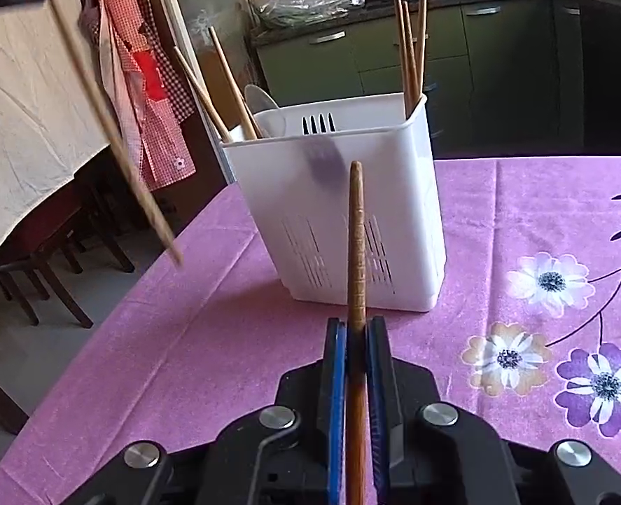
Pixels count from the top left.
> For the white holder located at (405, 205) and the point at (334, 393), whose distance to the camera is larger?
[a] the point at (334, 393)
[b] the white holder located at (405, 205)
b
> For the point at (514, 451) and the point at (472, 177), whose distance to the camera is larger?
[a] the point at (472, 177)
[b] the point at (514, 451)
a
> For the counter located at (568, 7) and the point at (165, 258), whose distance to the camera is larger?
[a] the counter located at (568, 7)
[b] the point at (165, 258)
a
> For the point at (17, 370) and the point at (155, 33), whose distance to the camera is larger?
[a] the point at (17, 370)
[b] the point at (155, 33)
a
